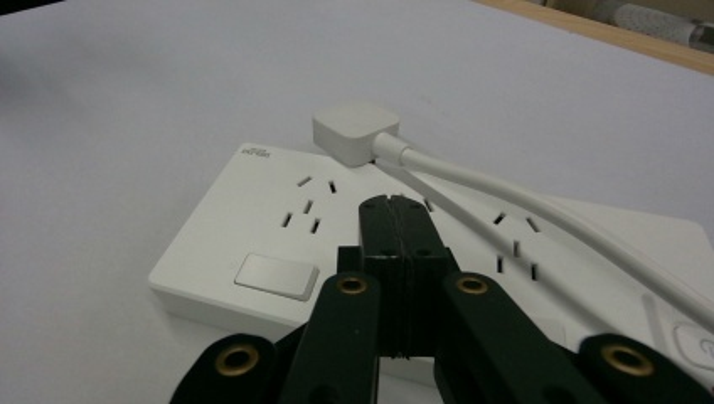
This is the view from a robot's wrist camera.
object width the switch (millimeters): 13
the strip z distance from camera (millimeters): 158
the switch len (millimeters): 29
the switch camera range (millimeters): 136
